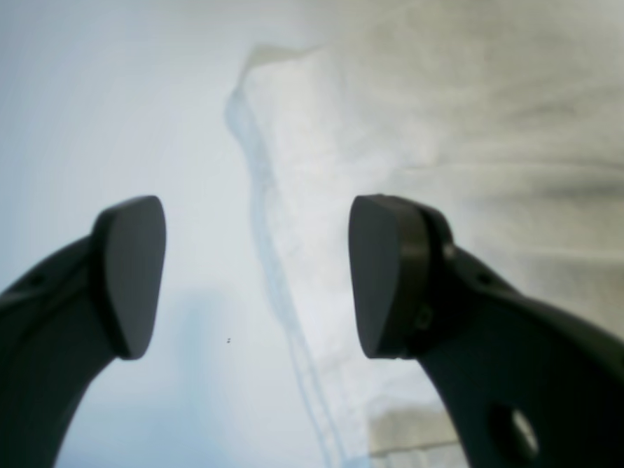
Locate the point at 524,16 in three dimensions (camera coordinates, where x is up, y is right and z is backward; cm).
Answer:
(10.1, 9.7, -19.0)

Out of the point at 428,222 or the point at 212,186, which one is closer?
the point at 428,222

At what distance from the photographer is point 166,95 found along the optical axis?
0.232 meters

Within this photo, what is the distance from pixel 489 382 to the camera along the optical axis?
0.075 meters

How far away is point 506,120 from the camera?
0.188 meters

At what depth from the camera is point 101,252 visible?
3.01 inches

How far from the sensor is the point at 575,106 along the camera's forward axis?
0.183 m

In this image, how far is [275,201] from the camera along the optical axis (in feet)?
0.689

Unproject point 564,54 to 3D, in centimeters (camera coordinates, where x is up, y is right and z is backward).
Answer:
(8.0, 11.2, -18.5)

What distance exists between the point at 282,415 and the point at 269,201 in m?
0.116

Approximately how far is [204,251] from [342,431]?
0.122 metres

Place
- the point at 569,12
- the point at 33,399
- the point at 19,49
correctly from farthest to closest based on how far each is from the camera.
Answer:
the point at 19,49 > the point at 569,12 > the point at 33,399

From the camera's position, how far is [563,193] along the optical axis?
0.596 ft

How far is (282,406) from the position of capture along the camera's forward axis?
202 millimetres

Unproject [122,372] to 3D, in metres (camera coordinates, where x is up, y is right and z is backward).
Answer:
(-0.088, -0.121, -0.228)

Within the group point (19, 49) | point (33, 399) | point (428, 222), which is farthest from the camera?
point (19, 49)

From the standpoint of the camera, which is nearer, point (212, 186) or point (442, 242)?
point (442, 242)

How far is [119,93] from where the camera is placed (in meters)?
0.240

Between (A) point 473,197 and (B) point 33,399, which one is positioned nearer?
(B) point 33,399

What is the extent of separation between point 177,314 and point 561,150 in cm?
21.2

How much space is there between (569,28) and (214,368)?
0.242 meters

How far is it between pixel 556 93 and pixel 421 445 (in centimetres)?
17.3

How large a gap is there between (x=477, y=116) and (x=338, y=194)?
74mm
